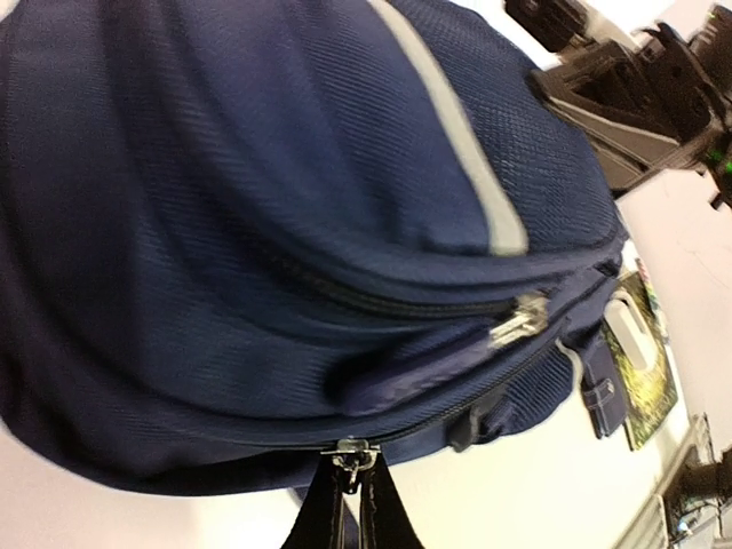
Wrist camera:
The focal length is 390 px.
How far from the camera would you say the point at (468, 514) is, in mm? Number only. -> 242
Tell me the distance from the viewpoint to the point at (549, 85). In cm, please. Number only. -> 13.1
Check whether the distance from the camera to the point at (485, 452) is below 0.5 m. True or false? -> True
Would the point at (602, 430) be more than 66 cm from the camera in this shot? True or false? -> False
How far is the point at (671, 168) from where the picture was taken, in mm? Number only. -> 145
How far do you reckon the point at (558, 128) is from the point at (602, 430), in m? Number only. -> 0.373
